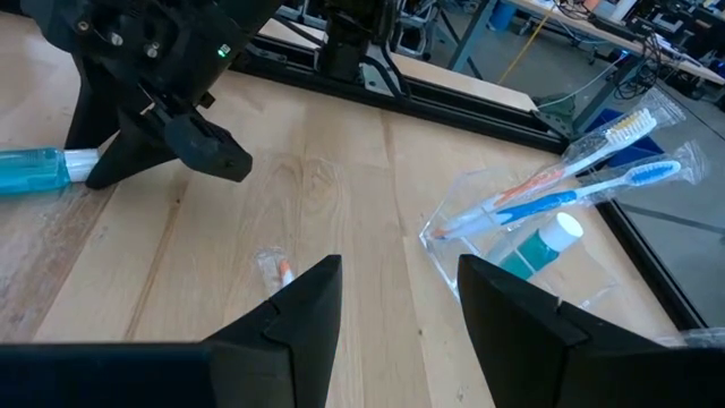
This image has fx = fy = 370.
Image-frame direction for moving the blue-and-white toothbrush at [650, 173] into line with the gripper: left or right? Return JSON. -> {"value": "left"}
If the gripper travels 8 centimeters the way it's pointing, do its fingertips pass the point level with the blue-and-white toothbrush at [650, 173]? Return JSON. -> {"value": false}
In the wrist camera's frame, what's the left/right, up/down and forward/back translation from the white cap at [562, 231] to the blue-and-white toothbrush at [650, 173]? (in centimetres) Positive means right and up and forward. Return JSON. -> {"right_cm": 6.0, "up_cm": 4.1, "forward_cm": -0.6}
